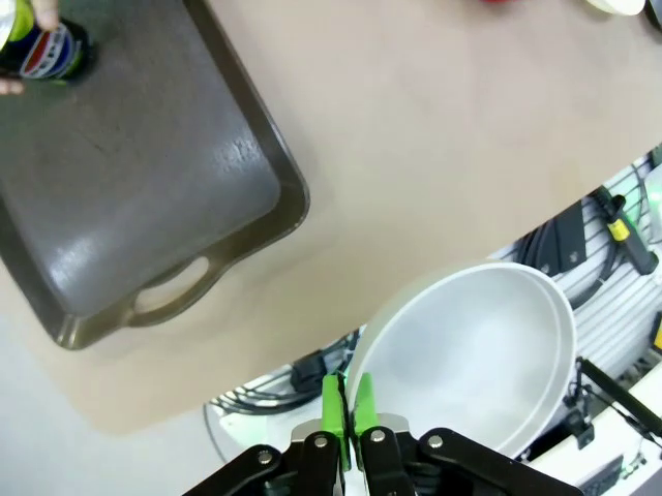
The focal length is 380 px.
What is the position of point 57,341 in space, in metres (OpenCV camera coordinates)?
(-0.261, 0.084, 0.298)

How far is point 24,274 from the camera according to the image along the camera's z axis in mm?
272

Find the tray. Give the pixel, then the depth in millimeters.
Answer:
(136, 186), 272 millimeters

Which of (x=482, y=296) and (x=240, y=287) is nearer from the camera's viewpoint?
(x=482, y=296)

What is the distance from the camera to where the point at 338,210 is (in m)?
0.32

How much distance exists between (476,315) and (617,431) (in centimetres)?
89.8

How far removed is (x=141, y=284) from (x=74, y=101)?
169 millimetres

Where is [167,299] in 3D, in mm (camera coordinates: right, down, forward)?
(-138, 38, 313)

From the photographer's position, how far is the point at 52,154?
0.822ft

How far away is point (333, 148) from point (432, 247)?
13.8 centimetres

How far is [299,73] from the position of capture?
28.0cm

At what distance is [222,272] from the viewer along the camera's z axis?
312 millimetres

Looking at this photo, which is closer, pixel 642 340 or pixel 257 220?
pixel 257 220

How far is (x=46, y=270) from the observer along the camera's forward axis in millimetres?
277

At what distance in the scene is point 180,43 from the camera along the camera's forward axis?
247 millimetres

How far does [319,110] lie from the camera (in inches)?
11.54

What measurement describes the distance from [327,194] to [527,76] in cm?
24.9

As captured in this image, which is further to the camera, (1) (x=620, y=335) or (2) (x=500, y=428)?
(1) (x=620, y=335)
